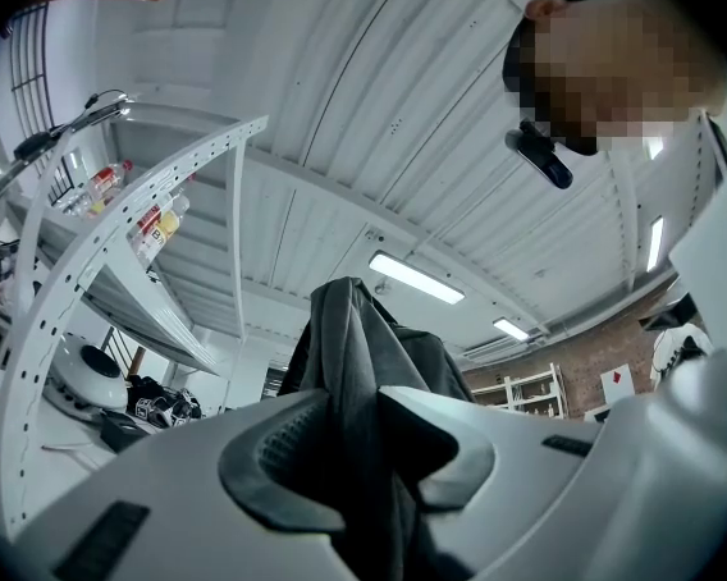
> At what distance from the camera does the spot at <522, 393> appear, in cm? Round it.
Maybe 375 centimetres.
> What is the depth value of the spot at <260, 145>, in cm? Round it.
Roughly 109 centimetres from the viewpoint.
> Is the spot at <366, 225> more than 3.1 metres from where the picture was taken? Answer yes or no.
no
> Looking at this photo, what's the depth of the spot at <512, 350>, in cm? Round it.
The depth is 384 centimetres.
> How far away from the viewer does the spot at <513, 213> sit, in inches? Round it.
Close to 60 inches.
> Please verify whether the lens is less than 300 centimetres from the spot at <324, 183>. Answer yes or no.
yes
